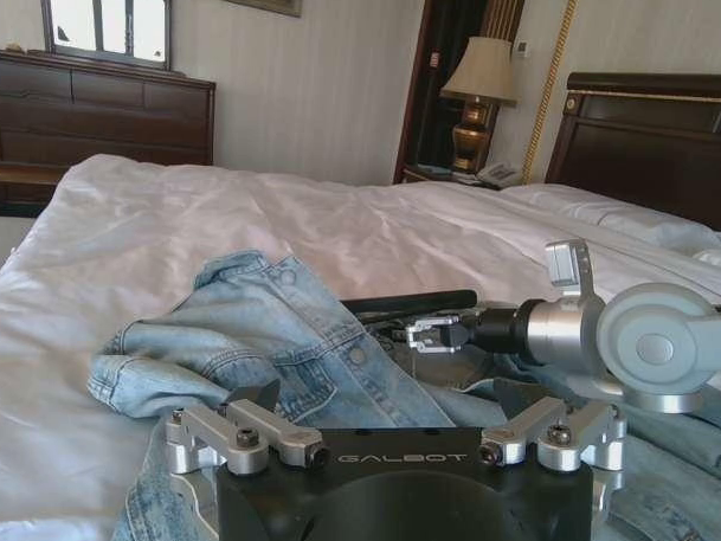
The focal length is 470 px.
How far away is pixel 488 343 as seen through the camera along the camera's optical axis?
1.620ft

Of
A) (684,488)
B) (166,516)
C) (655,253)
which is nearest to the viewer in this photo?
(166,516)

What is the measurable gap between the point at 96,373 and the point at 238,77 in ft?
10.10

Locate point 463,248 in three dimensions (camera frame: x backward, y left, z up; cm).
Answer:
(-109.9, -24.2, 5.2)

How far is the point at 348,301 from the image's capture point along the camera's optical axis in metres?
0.61

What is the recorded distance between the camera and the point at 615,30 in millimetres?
2006

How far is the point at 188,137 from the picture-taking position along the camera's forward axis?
272.6cm

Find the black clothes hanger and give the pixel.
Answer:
(409, 303)

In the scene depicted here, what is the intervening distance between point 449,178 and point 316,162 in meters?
1.42

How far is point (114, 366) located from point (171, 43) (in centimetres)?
303.2

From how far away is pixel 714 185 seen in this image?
1.63m

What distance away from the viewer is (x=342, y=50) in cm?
331.2

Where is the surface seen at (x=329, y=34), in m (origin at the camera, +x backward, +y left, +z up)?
(-3.238, 0.211, 1.620)

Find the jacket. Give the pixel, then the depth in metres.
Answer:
(289, 346), 0.493 metres

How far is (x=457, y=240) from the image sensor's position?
1152 mm

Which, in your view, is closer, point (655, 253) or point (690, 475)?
point (690, 475)

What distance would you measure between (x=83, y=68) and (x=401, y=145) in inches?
85.55

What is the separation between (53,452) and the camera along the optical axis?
0.36 meters

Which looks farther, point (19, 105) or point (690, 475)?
point (19, 105)
